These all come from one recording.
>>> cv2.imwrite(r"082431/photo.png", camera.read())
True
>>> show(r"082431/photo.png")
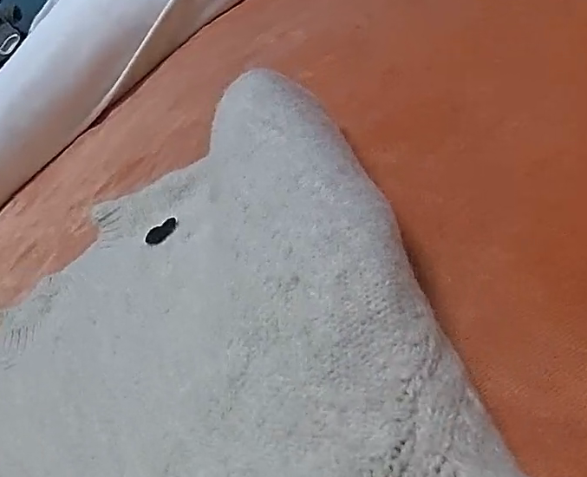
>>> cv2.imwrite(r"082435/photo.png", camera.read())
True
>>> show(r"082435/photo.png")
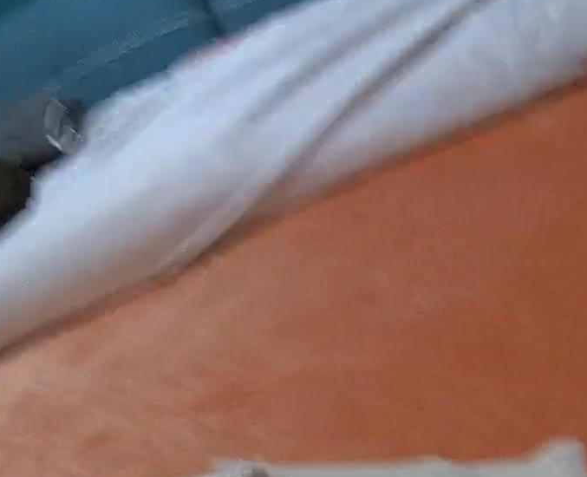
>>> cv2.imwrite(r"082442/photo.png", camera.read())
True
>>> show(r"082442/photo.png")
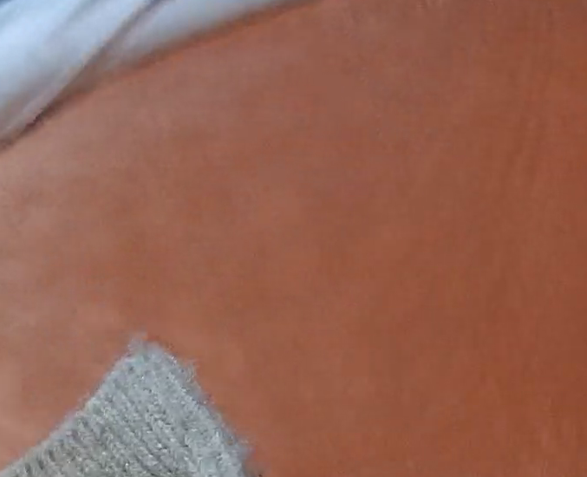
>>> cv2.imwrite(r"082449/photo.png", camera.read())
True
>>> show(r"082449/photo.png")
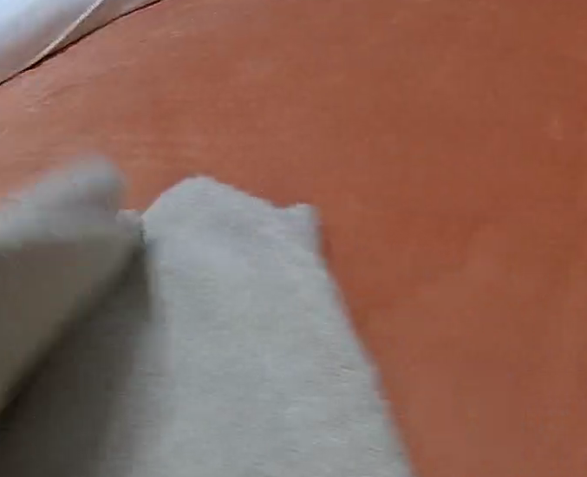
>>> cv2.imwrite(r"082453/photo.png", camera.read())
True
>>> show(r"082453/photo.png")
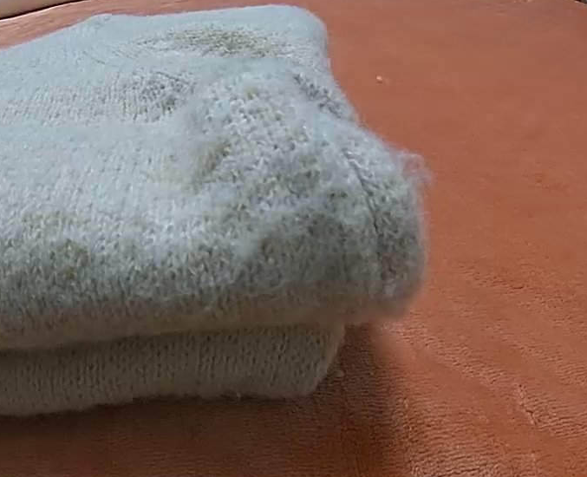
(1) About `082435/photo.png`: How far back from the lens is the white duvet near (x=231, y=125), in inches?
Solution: 28.0
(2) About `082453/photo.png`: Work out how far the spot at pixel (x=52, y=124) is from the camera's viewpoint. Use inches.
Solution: 5.1
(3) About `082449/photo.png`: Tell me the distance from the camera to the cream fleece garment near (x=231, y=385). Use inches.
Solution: 8.4
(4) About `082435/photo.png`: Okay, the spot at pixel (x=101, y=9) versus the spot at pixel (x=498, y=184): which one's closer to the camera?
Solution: spot at pixel (x=498, y=184)
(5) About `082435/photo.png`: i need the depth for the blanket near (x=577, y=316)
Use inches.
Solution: 13.7
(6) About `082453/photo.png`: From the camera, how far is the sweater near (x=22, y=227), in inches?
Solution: 3.6
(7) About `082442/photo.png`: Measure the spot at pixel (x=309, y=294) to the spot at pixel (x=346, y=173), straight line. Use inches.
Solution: 5.1
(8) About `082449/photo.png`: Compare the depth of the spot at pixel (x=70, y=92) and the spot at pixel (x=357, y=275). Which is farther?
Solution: spot at pixel (x=70, y=92)
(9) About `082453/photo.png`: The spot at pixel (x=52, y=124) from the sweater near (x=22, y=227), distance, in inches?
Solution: 2.0
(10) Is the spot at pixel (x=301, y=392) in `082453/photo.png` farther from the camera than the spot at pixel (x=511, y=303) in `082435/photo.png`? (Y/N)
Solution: N.
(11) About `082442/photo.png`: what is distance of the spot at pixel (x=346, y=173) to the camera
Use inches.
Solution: 15.7
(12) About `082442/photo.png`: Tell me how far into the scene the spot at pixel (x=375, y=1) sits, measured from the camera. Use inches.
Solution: 33.0
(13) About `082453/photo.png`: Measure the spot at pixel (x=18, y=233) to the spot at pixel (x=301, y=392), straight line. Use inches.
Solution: 2.7
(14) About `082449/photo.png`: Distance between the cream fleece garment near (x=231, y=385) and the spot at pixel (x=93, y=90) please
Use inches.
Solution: 20.9
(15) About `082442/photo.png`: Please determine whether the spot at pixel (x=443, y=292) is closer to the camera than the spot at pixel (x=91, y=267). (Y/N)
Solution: Y.
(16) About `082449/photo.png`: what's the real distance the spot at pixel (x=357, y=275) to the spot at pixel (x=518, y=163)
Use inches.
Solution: 5.5
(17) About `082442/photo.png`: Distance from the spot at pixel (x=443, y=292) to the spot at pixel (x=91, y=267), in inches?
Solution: 9.9
